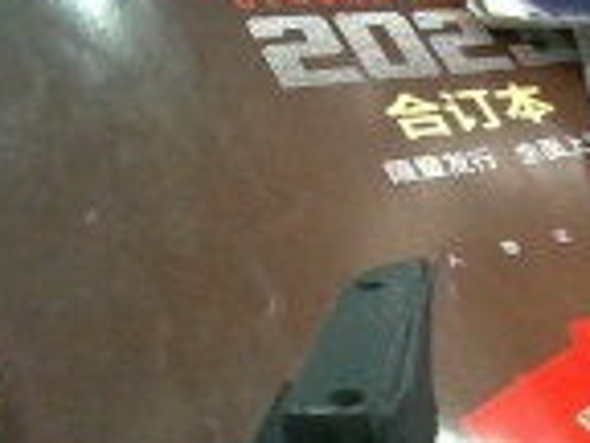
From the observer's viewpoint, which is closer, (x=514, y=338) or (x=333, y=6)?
(x=514, y=338)

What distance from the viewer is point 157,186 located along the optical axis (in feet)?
0.539

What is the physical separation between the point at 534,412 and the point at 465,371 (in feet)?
0.045

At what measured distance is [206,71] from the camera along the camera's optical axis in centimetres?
18.7

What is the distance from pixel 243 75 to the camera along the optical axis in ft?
0.620

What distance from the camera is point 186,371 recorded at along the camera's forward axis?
0.461 feet

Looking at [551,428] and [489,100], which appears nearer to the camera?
[551,428]

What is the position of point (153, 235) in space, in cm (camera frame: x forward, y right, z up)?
(15.7, -2.2, -0.3)

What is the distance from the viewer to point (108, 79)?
180 millimetres

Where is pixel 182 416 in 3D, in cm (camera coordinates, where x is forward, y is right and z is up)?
(13.5, -1.6, -2.8)

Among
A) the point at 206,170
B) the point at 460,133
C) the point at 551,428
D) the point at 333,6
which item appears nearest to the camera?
the point at 551,428

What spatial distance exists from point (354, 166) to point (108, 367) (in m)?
0.063

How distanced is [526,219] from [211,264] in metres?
0.063

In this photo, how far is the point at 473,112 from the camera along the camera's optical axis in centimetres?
19.5

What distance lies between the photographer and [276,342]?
0.147m

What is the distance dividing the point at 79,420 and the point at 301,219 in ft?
0.173

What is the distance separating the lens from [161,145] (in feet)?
0.562

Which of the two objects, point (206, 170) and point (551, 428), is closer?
point (551, 428)

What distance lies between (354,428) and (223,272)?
8.5 centimetres

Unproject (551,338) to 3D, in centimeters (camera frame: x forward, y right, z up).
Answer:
(15.5, 4.6, -2.1)

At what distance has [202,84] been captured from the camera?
0.185 metres

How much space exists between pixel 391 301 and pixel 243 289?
62 mm

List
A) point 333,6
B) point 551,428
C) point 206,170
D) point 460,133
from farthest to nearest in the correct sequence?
point 333,6, point 460,133, point 206,170, point 551,428
